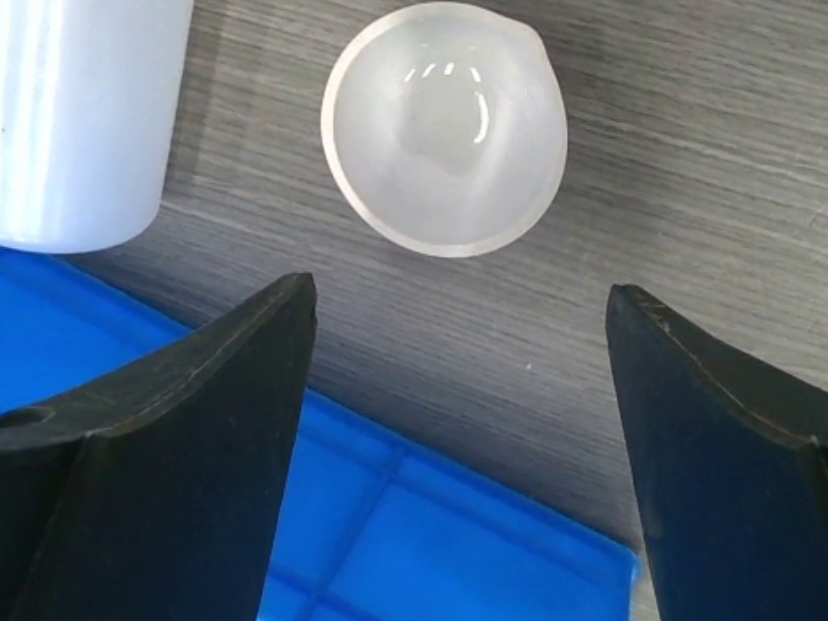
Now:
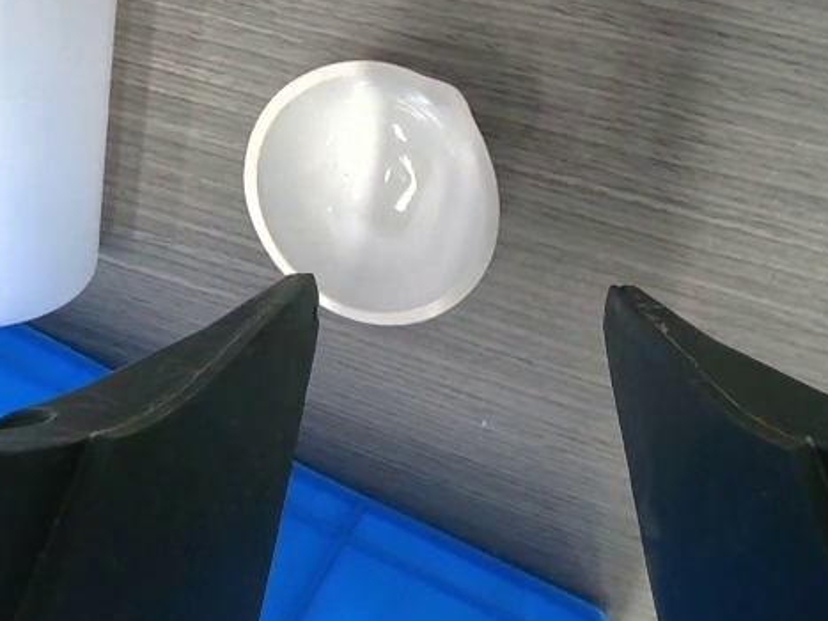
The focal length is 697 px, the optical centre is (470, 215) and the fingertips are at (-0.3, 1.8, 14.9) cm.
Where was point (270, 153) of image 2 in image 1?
[347, 92]
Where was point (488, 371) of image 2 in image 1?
[537, 314]
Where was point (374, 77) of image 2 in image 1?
[454, 18]
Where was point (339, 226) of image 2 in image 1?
[410, 163]
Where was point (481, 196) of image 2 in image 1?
[550, 133]
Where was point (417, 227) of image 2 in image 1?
[484, 166]
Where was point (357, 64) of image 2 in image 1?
[438, 5]
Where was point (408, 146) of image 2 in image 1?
[483, 87]
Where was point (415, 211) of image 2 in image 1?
[484, 151]
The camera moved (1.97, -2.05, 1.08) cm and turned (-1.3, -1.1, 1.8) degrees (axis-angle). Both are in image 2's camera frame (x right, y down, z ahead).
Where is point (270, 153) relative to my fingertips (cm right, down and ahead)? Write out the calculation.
Same point in image 1: (347, 92)
Lens distortion: small
With the camera's turn undone = (347, 92) rotated by (1.3, 1.1, -1.8) degrees = (356, 80)
Shift in x = 356 - 270 = 86 px
Pixels from centre = 356 - 470 = -114 px
Depth = (focal length · move right - pixels from centre · move ahead) / shift = (697 · 1.97 - (-114) · 1.08) / 86 = (1373.09 - (-123.12)) / 86 = 1496.21 / 86 = 17.4 cm
Right of the camera = (x - centre x) · depth / focal length = (270 - 470) · 17.4 / 697 = -5.0 cm
Down from the camera = (y - centre y) · depth / focal length = (153 - 215) · 17.4 / 697 = -1.5 cm
Offset = (right, down, depth) - fingertips = (-5.0, -1.5, 17.4) - (-0.3, 1.8, 14.9) = (-4.7, -3.3, 2.5) cm
Between the fingers? no
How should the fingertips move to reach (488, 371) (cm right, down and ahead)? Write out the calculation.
Same point in image 1: (537, 314)
Lens distortion: small
With the camera's turn undone = (537, 314) rotated by (1.3, 1.1, -1.8) degrees = (553, 296)
Shift in y = 296 - 371 = -75 px
Pixels from centre = 296 - 215 = 81 px
Depth = (focal length · move down - pixels from centre · move ahead) / shift = (697 · (-2.05) - 81 · 1.08) / (-75) = (-1428.85 - 87.48) / (-75) = -1516.33 / (-75) = 20.2 cm
Right of the camera = (x - centre x) · depth / focal length = (488 - 470) · 20.2 / 697 = 0.5 cm
Down from the camera = (y - centre y) · depth / focal length = (371 - 215) · 20.2 / 697 = 4.5 cm
Offset = (right, down, depth) - fingertips = (0.5, 4.5, 20.2) - (-0.3, 1.8, 14.9) = (0.8, 2.7, 5.3) cm
Between the fingers? no
